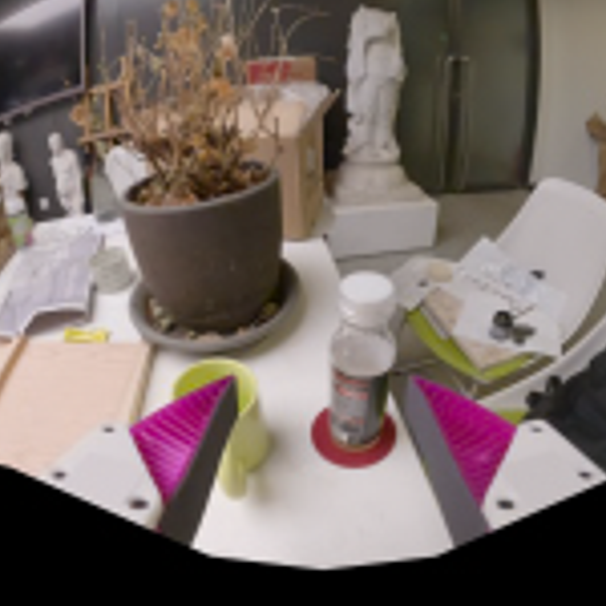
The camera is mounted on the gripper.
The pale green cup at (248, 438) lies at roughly 29.4 centimetres from the camera.
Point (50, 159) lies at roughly 202.7 centimetres from the camera.
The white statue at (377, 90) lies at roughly 180.1 centimetres from the camera.
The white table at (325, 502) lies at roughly 29.8 centimetres from the camera.
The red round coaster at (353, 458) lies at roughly 33.4 centimetres from the camera.
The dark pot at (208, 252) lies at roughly 39.6 centimetres from the camera.
